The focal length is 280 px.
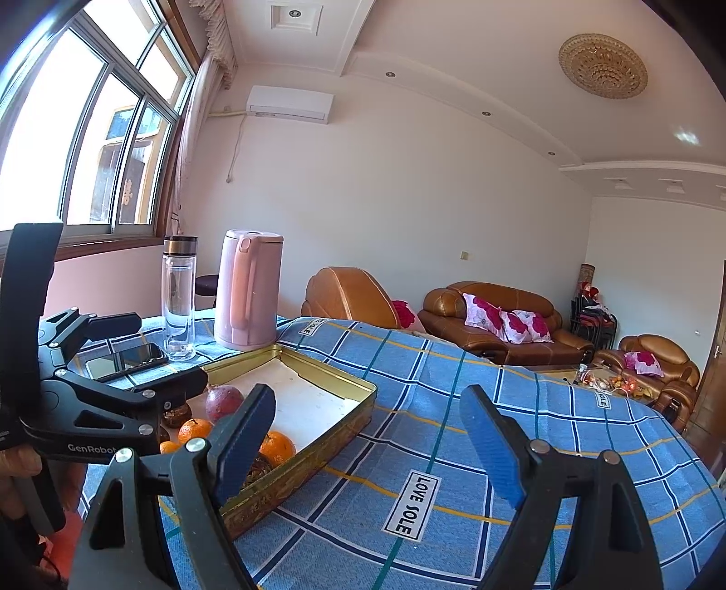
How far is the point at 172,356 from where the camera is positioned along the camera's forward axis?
15.80 inches

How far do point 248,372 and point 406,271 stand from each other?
2.517 m

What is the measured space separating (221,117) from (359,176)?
1525 mm

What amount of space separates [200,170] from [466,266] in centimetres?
293.8

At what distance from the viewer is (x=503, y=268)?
3.070 meters

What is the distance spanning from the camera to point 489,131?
2605 millimetres

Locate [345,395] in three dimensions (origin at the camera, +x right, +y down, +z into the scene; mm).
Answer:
(-30, 121, 391)

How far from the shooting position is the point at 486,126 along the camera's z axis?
2580 mm

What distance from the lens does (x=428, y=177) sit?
8.522ft

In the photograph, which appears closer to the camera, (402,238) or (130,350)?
(130,350)

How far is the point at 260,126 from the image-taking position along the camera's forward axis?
2.053 m

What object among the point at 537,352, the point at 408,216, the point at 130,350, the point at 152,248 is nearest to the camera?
the point at 130,350

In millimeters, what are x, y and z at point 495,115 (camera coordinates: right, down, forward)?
(1473, -2256, 2339)

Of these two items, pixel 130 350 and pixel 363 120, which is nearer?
pixel 130 350

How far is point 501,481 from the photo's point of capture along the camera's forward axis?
7.5cm

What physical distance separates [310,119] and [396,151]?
35.92 inches

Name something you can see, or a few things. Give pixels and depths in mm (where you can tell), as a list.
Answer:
- tin (336, 435): 274 mm
- blue checked cloth (453, 408)
- phone (124, 358)
- purple fruit (224, 401): 264 mm

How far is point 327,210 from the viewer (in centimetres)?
245.7
